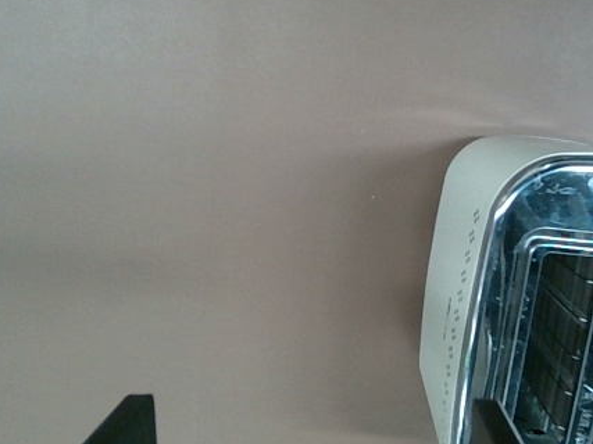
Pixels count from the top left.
**Looking at the image, how far left or right of the fingertips is the toaster near (585,311)?**
15.0 cm right

**Tell me whether the jaws would still fall short of the toaster near (585,311) once pushed 21 cm along their axis. Answer yes or no.**
No

